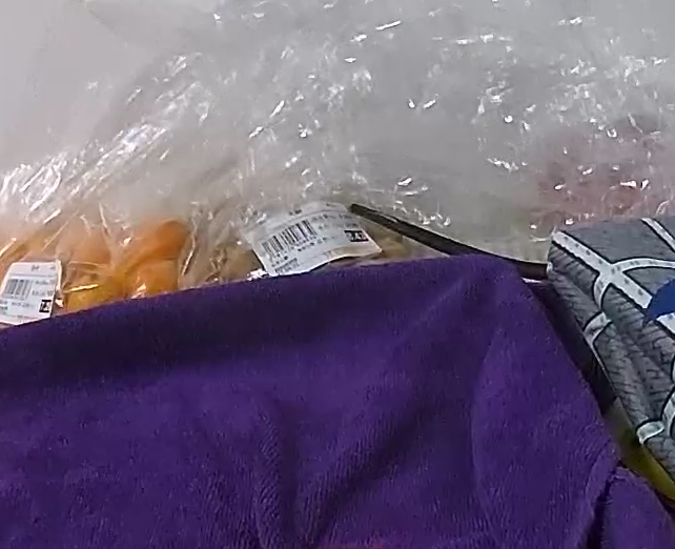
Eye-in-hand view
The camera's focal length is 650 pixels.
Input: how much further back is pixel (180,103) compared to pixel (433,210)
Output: 76 millimeters
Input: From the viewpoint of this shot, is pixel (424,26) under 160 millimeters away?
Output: No
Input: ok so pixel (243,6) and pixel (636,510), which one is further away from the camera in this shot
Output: Pixel (243,6)
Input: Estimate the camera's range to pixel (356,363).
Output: 239 millimeters
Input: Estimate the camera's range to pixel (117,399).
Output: 255 millimeters
